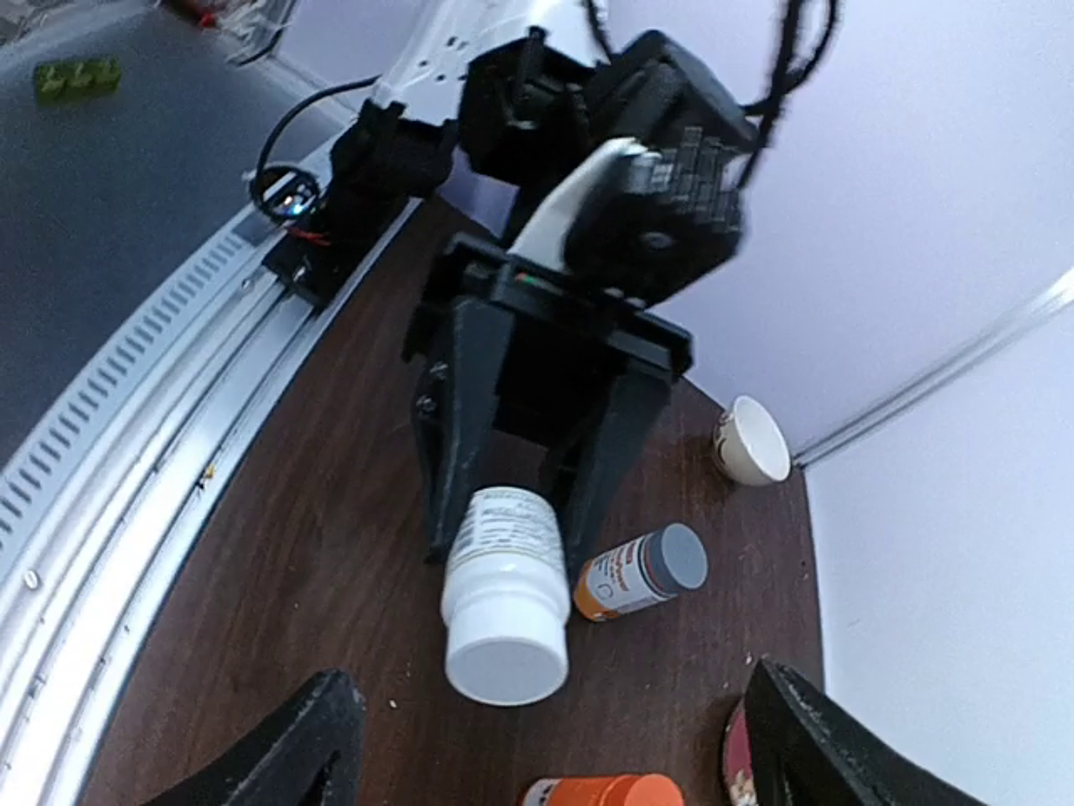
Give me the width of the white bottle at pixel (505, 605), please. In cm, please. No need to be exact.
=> 3 centimetres
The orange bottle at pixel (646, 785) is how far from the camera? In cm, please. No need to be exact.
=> 28 centimetres
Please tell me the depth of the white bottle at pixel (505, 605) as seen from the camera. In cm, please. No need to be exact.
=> 12 centimetres
